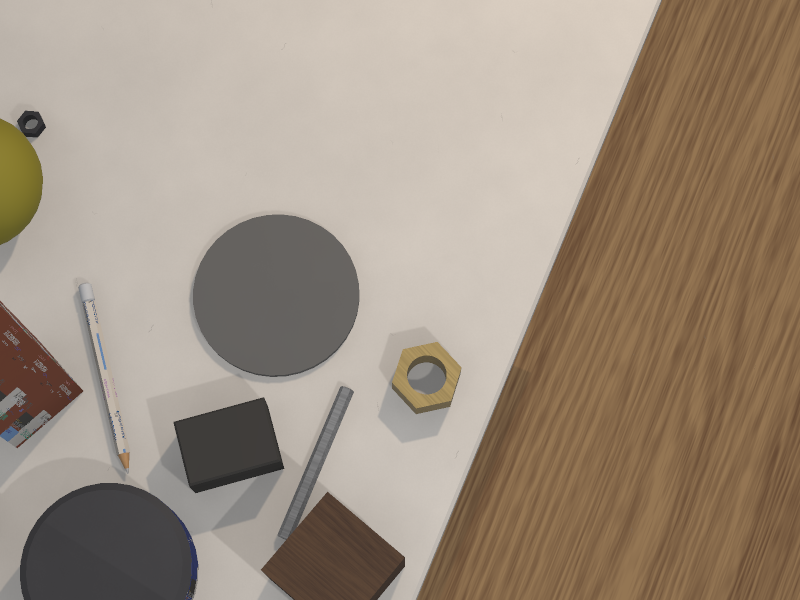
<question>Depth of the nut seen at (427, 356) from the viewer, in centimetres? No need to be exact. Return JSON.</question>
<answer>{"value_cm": 83}</answer>
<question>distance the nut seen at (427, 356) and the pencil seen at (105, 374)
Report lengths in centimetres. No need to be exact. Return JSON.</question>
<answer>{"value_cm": 17}</answer>
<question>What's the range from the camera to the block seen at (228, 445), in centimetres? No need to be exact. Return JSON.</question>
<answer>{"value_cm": 81}</answer>
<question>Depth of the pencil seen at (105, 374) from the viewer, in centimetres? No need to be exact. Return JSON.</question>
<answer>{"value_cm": 84}</answer>
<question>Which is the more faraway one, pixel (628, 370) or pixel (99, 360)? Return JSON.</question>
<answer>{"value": "pixel (628, 370)"}</answer>
